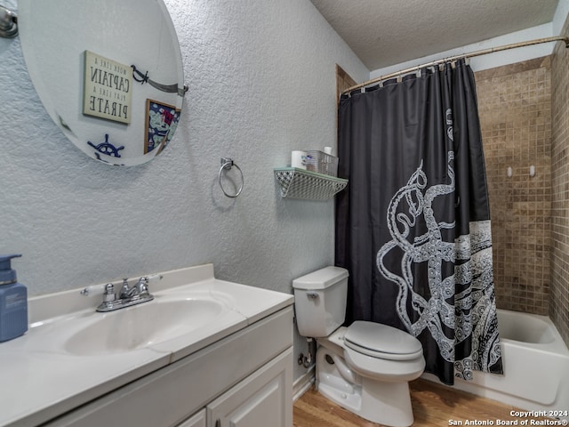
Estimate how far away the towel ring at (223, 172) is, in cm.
118.1
